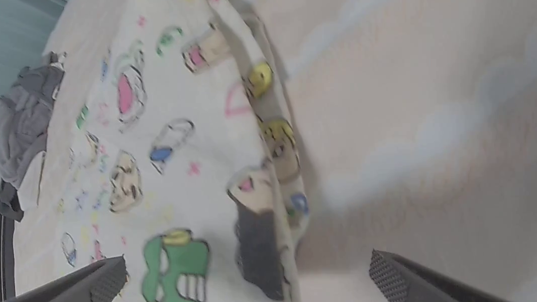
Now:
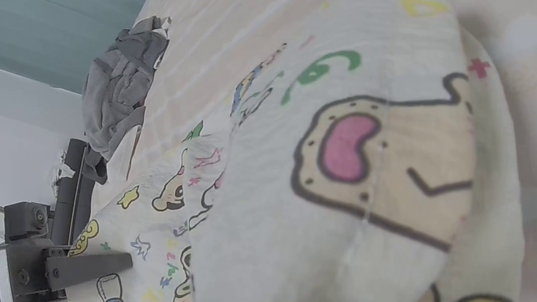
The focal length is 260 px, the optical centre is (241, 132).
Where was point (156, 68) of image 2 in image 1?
[55, 98]
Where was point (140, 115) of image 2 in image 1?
[44, 142]
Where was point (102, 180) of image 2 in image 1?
[18, 215]
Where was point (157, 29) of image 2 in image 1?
[54, 63]
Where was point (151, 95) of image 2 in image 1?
[52, 123]
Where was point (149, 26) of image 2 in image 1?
[47, 61]
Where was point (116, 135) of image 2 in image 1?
[23, 163]
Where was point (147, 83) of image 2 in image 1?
[48, 113]
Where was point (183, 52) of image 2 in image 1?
[73, 79]
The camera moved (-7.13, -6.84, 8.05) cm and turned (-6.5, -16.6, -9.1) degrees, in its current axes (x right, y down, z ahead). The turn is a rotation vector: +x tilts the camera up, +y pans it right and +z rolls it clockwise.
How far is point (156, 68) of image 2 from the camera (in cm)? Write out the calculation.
In image 1: (55, 98)
Lens distortion: too large to triangulate
Estimated depth ≈ 60.9 cm
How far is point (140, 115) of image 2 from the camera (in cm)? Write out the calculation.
In image 1: (44, 142)
Lens distortion: too large to triangulate
Estimated depth ≈ 57.4 cm
